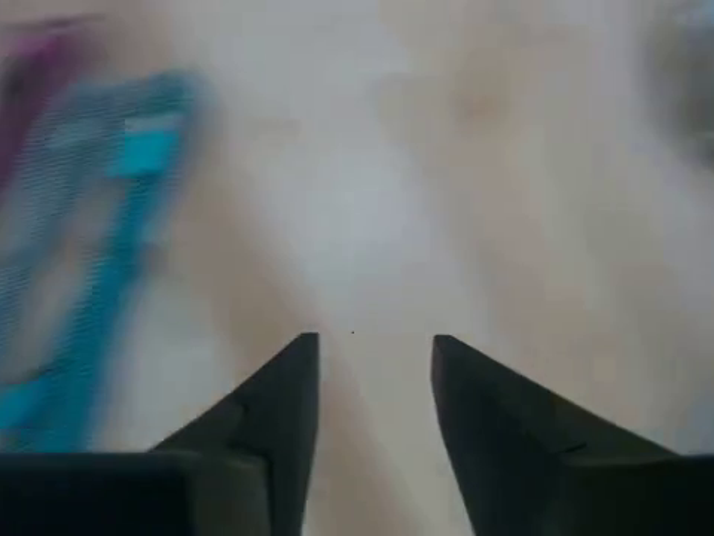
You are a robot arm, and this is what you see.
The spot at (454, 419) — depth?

Roughly 9.1 centimetres.

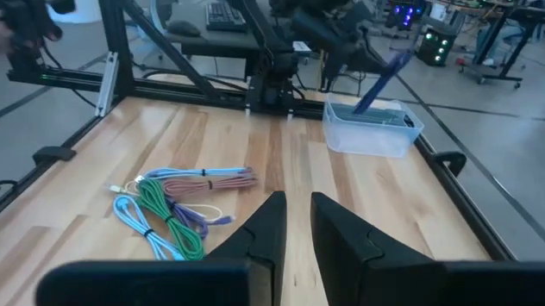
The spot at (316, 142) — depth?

Roughly 63.3 centimetres.

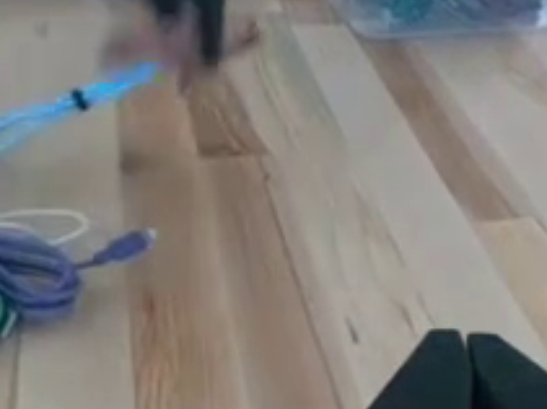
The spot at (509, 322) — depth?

Roughly 37.1 centimetres.

